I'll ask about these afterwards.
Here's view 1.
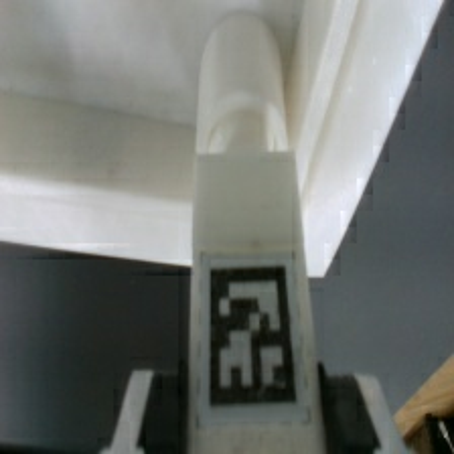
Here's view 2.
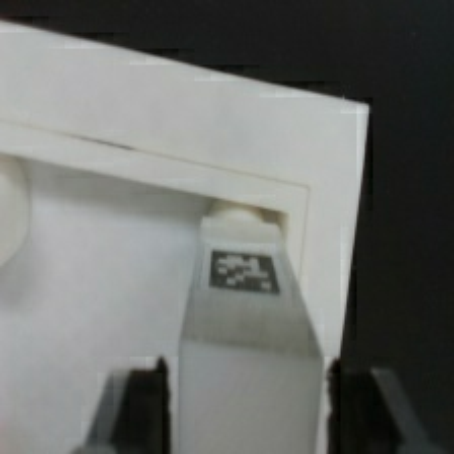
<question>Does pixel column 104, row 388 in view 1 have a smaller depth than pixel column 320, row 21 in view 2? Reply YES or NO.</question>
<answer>NO</answer>
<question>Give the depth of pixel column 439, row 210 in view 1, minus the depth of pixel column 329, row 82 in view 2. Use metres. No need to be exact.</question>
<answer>0.03 metres</answer>
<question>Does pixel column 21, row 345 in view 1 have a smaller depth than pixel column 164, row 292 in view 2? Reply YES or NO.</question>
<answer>NO</answer>
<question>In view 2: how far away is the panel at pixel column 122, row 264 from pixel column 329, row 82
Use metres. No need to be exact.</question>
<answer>0.11 metres</answer>
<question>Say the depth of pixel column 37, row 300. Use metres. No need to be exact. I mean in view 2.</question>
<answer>0.16 metres</answer>
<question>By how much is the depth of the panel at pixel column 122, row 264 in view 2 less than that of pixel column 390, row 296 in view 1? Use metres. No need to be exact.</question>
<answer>0.06 metres</answer>
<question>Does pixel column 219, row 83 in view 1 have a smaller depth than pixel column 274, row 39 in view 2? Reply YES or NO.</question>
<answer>YES</answer>
